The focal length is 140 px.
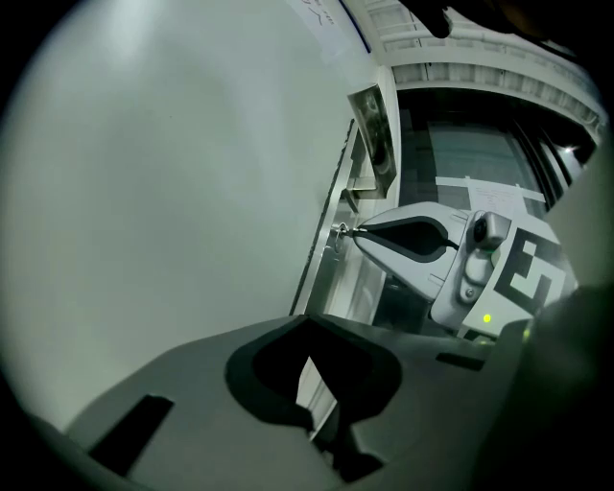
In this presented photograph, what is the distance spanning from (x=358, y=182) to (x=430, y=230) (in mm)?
107

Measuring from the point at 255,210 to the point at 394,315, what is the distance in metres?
0.569

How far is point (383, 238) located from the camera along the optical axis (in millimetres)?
145

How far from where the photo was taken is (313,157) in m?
0.139

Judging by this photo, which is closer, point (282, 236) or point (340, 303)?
point (282, 236)

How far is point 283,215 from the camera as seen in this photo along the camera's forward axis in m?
0.122

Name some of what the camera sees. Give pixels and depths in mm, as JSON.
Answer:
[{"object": "key", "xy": [342, 230], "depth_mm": 183}]

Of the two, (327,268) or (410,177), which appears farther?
(410,177)

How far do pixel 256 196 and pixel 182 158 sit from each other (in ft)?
0.174

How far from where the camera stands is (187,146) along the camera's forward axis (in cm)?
5.6

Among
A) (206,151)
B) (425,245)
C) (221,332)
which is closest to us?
(206,151)

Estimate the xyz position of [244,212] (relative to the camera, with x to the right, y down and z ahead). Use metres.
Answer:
(-0.043, -0.022, 0.094)

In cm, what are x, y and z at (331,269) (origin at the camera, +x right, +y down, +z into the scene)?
(3.0, 3.2, 17.7)

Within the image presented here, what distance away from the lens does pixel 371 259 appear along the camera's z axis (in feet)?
0.484

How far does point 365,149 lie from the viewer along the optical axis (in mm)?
235

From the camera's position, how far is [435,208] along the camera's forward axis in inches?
4.52

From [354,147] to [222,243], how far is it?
0.216m

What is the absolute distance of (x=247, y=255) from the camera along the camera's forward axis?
0.330 feet
